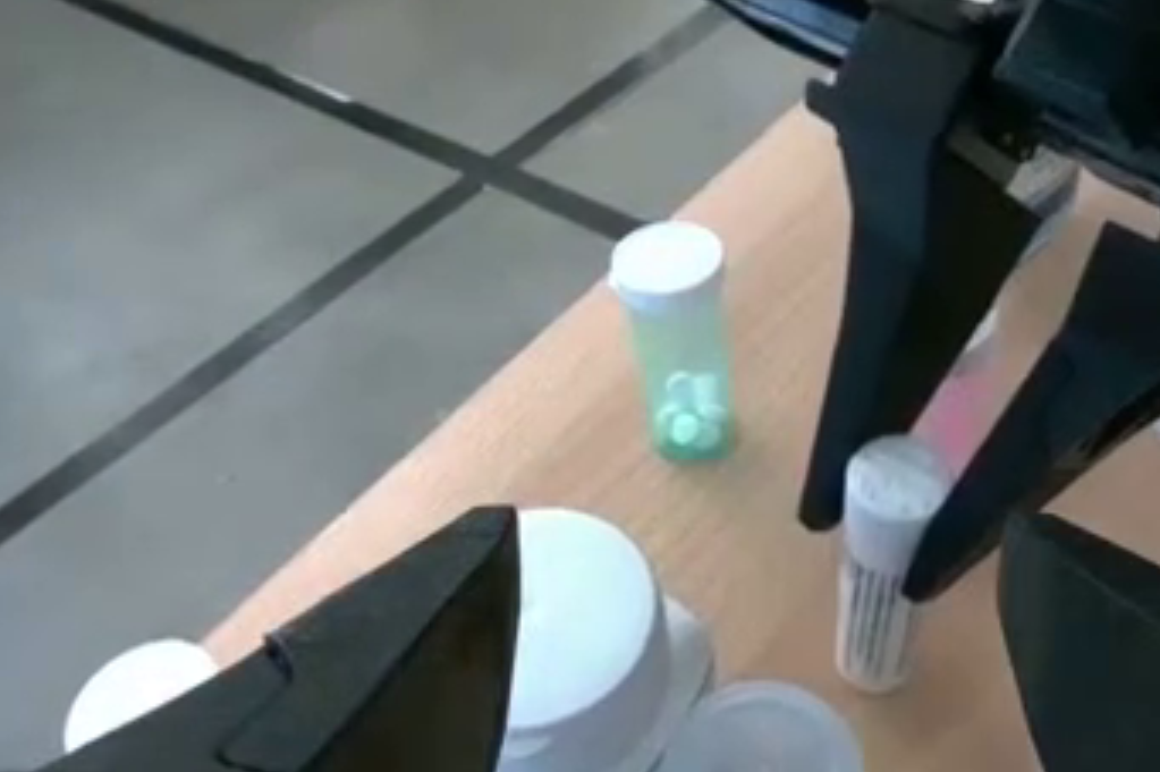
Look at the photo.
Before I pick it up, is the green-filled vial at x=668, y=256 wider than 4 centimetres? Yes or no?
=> No.
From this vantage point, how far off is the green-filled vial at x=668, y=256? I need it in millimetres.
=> 260 millimetres.
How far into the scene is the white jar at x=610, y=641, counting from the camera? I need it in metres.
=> 0.162 metres.
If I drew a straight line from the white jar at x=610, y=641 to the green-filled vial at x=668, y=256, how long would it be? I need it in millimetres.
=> 119 millimetres.
